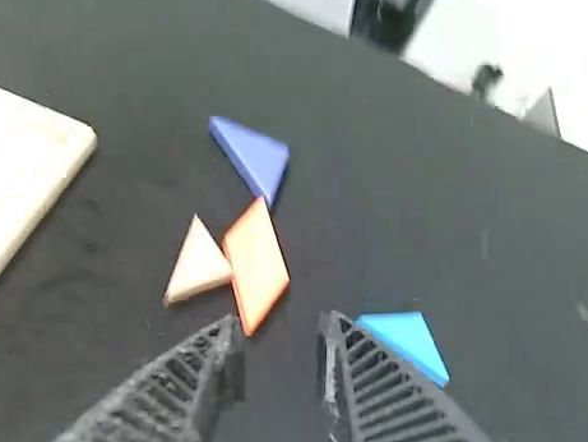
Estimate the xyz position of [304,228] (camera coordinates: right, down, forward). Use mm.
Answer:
(5, 4, 310)

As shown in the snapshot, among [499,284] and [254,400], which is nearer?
[254,400]

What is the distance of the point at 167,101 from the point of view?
33.6 cm

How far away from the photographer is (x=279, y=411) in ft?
0.777

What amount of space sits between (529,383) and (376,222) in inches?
4.55

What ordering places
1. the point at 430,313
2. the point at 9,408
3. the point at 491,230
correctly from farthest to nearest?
the point at 491,230 > the point at 430,313 > the point at 9,408

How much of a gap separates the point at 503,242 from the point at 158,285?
22.0 centimetres

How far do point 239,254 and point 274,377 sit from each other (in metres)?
0.062

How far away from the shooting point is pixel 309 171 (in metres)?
0.342

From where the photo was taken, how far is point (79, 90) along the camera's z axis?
31.8cm

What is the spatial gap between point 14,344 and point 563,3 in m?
1.061

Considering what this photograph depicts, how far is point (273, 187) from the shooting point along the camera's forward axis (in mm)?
313

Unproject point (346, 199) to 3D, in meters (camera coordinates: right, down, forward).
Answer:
(0.030, -0.012, 0.337)

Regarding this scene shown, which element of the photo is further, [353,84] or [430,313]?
[353,84]

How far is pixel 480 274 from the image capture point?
338mm

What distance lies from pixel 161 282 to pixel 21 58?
16.1 cm

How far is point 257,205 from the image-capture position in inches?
11.83

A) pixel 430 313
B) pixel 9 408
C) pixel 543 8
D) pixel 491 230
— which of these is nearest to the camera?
pixel 9 408

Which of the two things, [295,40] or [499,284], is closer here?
[499,284]

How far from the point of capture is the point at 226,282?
0.269 meters

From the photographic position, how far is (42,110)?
0.957ft

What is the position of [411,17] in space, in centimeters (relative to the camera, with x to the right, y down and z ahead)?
(26.6, -46.1, 133.1)

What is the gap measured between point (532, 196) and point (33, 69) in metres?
0.327
